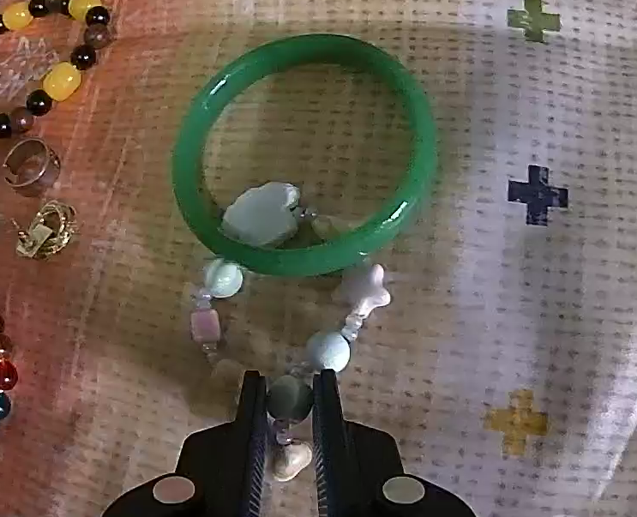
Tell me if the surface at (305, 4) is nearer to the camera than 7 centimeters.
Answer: no
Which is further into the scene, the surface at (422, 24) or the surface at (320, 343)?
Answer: the surface at (422, 24)
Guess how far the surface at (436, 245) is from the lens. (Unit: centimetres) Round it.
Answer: 13 centimeters
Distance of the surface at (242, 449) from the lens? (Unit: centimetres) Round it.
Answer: 8 centimeters
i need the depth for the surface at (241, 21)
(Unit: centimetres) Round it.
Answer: 16 centimeters
